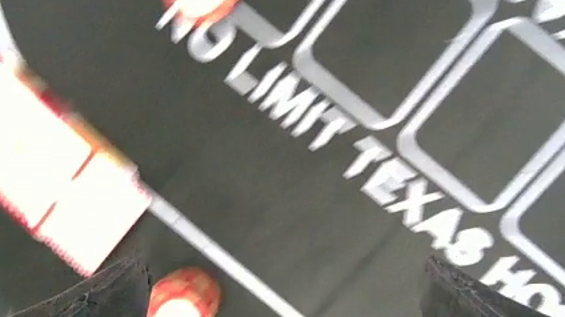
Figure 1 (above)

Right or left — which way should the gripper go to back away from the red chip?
right
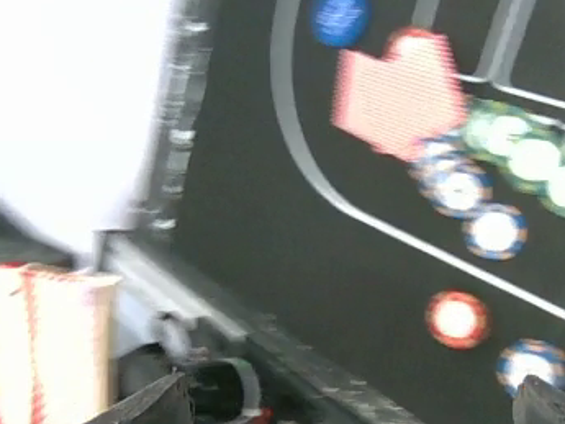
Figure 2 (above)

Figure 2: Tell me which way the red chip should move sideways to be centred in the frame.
left
